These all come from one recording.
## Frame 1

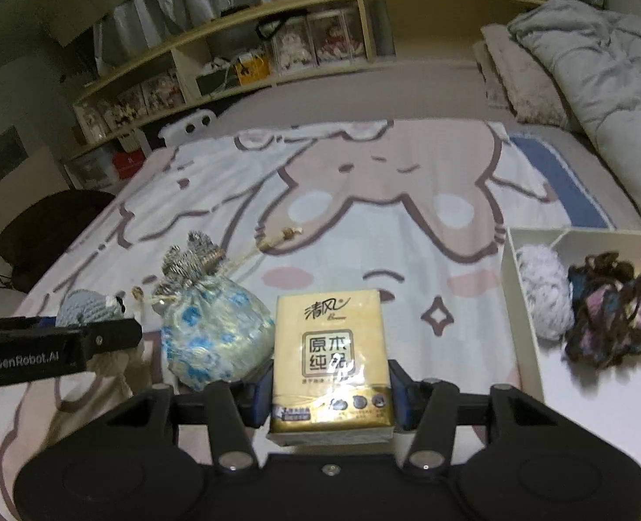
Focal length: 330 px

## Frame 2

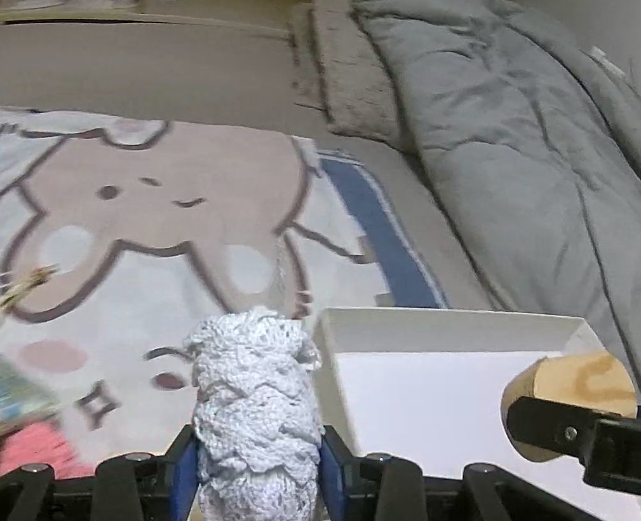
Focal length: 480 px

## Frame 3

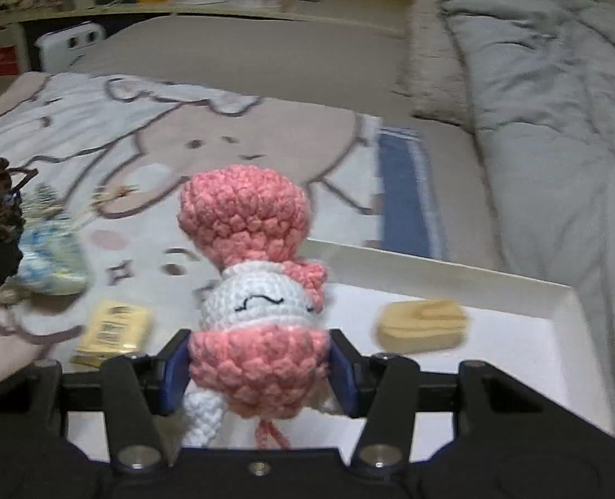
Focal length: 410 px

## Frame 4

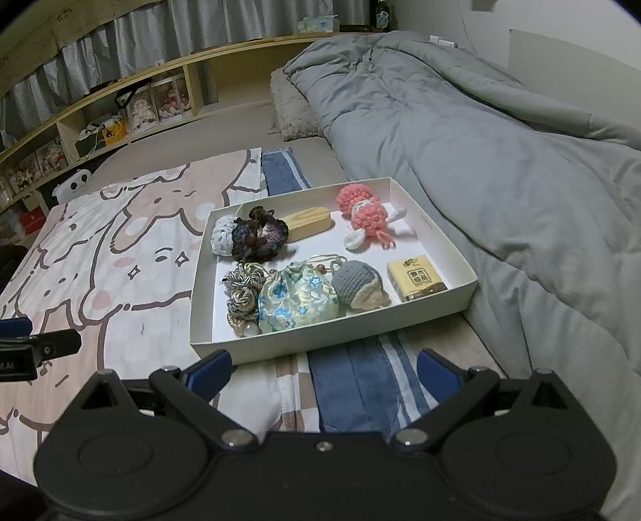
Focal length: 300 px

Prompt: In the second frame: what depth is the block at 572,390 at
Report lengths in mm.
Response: About 182 millimetres

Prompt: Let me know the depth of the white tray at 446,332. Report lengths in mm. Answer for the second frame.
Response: About 401 millimetres

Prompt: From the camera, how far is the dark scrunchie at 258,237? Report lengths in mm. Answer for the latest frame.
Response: About 399 millimetres

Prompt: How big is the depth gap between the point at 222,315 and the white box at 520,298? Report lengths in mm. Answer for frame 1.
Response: About 34 millimetres

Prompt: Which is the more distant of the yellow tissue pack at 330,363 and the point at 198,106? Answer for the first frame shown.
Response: The point at 198,106

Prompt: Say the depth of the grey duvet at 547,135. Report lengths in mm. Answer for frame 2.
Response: About 669 millimetres

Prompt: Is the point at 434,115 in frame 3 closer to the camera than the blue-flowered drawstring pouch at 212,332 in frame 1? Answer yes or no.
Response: No

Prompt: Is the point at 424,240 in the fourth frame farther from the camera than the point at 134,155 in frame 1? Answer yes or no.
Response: No

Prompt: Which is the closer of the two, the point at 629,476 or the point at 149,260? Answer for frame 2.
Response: The point at 629,476

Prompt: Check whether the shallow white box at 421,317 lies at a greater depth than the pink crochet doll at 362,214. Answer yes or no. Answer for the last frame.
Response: No

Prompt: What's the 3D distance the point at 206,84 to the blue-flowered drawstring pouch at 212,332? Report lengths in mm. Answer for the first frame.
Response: About 1216 millimetres

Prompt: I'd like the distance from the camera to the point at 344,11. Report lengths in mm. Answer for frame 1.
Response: About 836 millimetres

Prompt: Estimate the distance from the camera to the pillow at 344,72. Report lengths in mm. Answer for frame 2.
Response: About 790 millimetres

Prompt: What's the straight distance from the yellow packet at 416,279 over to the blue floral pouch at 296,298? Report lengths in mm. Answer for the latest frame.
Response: About 139 millimetres

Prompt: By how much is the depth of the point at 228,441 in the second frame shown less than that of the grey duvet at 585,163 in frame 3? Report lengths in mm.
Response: 350 millimetres

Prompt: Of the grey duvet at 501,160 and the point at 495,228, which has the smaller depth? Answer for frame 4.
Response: The point at 495,228

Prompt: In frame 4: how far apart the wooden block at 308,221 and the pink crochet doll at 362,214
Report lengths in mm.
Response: About 86 millimetres

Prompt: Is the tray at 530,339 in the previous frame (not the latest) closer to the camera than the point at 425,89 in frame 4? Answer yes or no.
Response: Yes

